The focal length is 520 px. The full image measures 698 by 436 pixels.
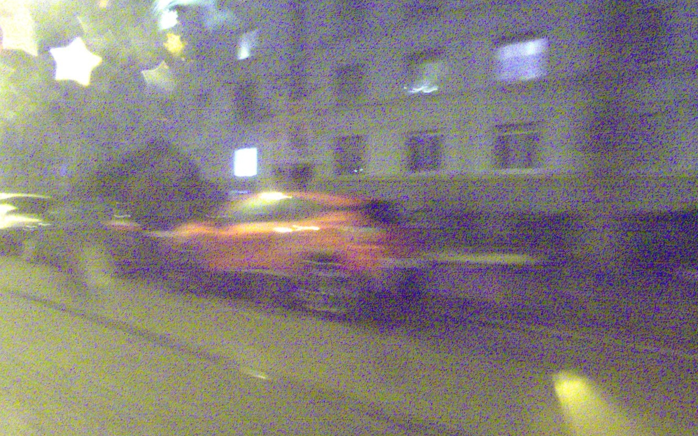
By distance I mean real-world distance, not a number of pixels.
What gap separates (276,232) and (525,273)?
505cm

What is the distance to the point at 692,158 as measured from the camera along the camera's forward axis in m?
15.1

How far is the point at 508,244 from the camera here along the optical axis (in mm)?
11212

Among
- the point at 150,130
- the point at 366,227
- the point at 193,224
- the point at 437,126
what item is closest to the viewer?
the point at 366,227

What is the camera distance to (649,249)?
9539 millimetres

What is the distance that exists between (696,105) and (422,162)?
886cm

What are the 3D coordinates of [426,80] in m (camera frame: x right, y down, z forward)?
(3.63, -6.31, 24.61)

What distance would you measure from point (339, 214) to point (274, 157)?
1912cm

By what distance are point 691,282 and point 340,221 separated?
236 inches

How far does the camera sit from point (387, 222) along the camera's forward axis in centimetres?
670

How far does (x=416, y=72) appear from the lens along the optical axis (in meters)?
21.0

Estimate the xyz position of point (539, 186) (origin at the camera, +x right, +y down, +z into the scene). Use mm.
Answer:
(6217, -1031, 17631)

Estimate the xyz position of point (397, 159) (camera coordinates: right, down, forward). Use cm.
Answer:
(188, -225, 2086)

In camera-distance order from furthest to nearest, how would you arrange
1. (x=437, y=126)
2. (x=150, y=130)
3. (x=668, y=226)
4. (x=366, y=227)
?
1. (x=150, y=130)
2. (x=437, y=126)
3. (x=668, y=226)
4. (x=366, y=227)

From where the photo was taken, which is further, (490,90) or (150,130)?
(150,130)

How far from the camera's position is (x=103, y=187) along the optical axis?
90.5 feet

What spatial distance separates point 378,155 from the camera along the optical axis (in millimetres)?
21394

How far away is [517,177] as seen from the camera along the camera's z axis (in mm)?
17973

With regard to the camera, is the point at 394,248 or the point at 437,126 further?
the point at 437,126

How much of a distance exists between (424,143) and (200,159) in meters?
14.3

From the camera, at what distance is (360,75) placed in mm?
22102

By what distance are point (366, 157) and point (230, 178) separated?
28.6 ft
